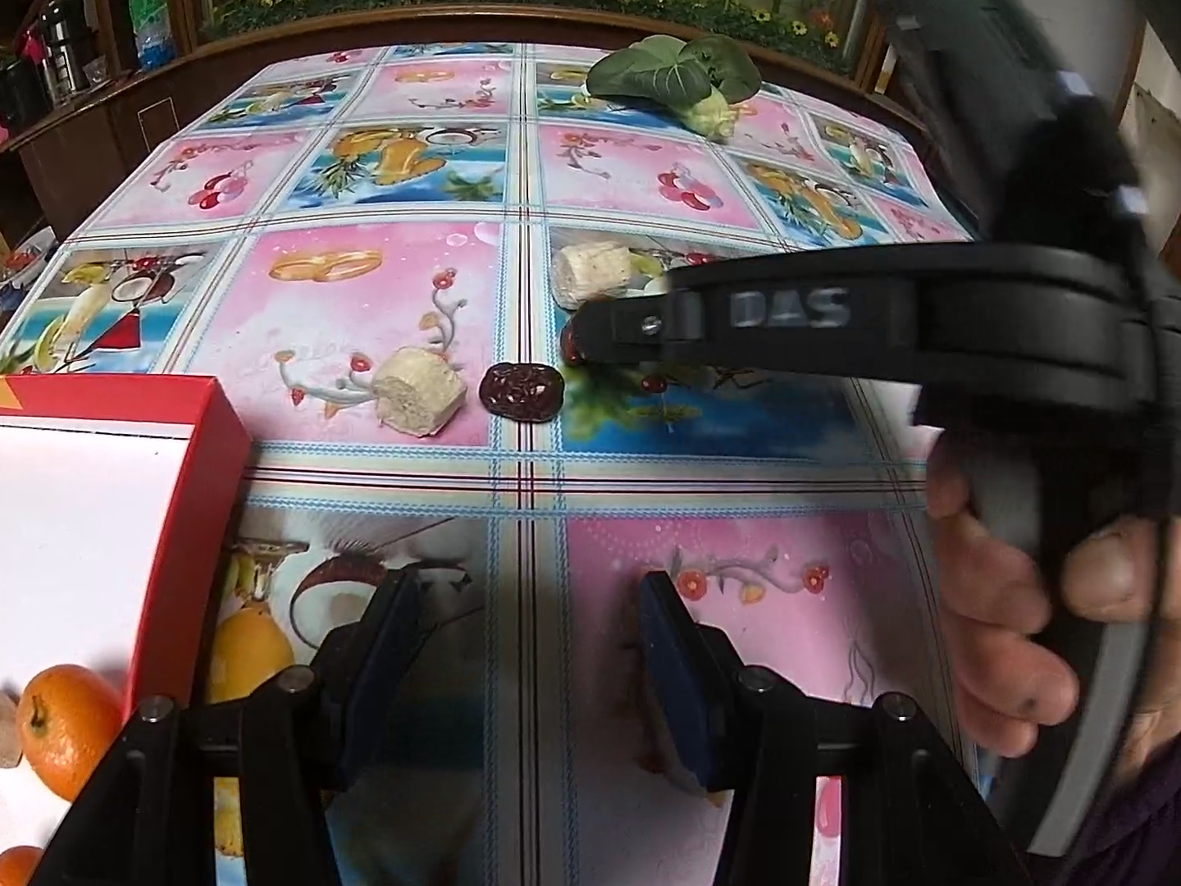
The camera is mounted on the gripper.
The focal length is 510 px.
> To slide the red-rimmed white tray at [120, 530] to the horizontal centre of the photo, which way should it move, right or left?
right
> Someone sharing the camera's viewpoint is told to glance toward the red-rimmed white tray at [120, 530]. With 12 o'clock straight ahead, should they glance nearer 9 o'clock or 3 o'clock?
9 o'clock
